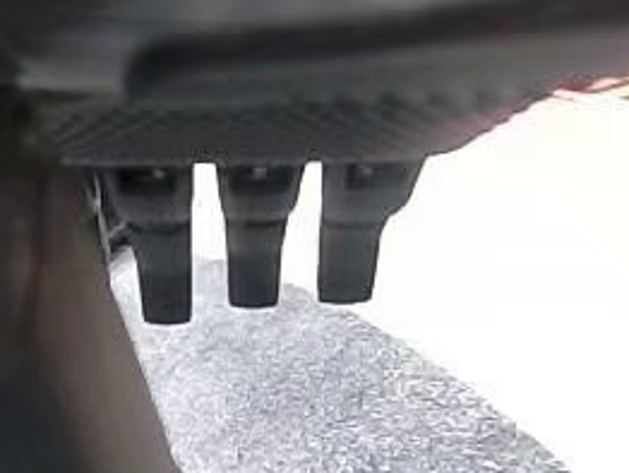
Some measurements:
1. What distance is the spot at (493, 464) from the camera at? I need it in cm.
49.4 cm.
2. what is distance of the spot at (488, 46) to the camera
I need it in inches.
2.5 in.
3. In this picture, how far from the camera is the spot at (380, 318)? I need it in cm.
67.4 cm.
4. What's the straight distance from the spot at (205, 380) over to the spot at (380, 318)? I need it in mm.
175 mm.
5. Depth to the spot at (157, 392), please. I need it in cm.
69.7 cm.
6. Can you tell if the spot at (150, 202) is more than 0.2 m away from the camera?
No.
